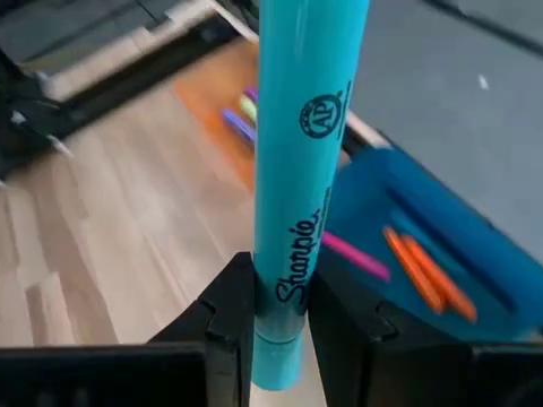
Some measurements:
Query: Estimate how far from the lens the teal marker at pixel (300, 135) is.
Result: Its depth is about 0.067 metres.
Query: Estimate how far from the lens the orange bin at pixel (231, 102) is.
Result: Its depth is about 0.511 metres.
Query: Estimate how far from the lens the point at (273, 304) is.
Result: Its depth is about 0.093 metres.
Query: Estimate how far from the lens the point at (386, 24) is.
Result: Its depth is about 1.821 metres.
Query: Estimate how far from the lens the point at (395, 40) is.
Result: Its depth is about 1.748 metres.
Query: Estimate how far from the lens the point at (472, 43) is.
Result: Its depth is about 1.642 metres.
